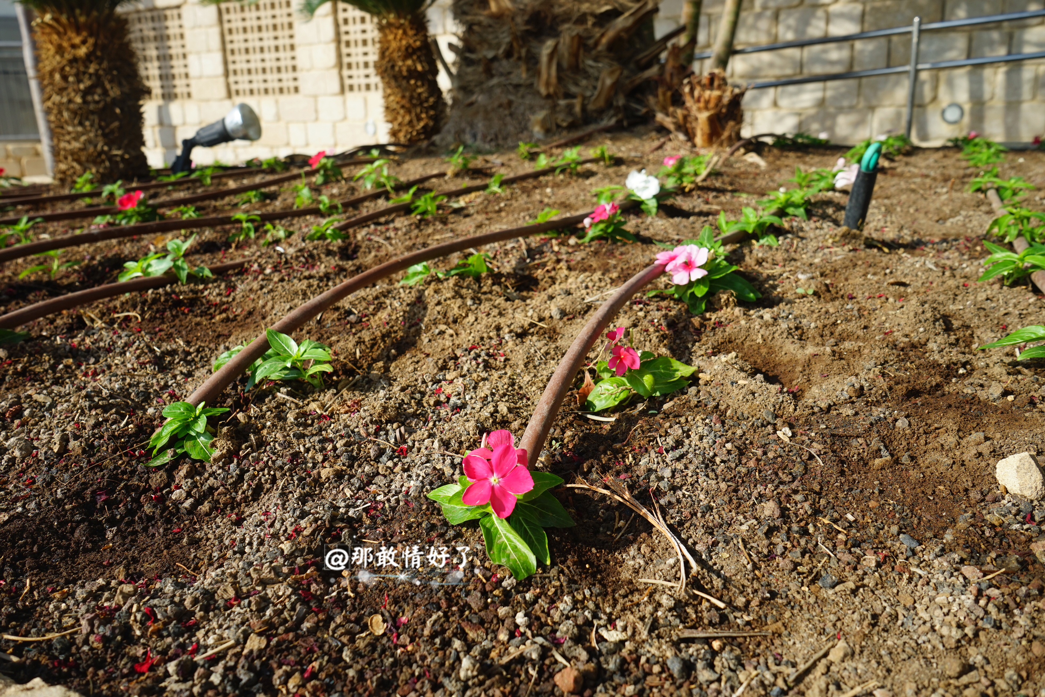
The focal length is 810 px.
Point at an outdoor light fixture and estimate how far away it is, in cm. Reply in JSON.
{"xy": [219, 134], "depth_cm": 255.0}
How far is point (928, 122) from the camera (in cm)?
321.0
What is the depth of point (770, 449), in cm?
110.9
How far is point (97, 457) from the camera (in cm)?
113.7
